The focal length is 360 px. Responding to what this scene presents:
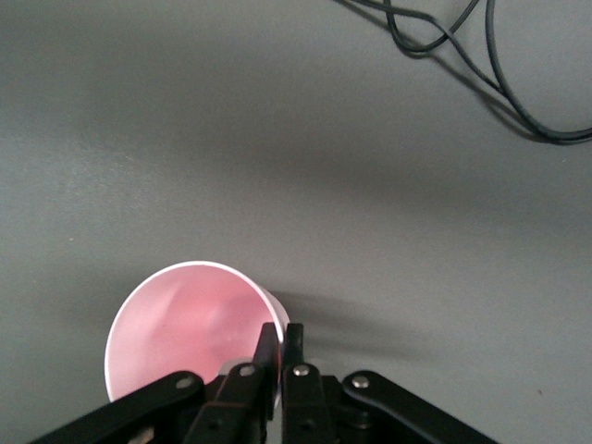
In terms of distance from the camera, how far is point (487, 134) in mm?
243

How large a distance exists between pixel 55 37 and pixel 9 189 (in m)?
0.111

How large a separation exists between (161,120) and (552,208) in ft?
0.892

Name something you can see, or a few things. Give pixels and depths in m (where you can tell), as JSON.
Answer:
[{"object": "pink cup", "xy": [185, 326], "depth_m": 0.189}, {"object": "black cable", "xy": [481, 74]}]

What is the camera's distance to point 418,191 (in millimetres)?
240

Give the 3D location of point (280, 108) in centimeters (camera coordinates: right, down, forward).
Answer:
(-1.2, -7.9, 24.5)

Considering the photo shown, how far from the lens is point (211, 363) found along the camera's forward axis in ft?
0.658

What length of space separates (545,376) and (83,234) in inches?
12.51

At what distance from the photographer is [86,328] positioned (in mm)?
234

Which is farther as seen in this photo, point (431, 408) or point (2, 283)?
point (2, 283)

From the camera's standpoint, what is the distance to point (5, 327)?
235 millimetres

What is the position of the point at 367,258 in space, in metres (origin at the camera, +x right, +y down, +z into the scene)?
(0.045, 0.023, 0.236)

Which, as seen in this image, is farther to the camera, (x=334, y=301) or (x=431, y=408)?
(x=334, y=301)

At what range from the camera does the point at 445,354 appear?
0.758 feet

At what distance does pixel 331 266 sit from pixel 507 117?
159 millimetres

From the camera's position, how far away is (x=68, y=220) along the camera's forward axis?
0.787ft

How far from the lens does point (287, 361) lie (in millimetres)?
129

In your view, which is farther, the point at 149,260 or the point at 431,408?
the point at 149,260
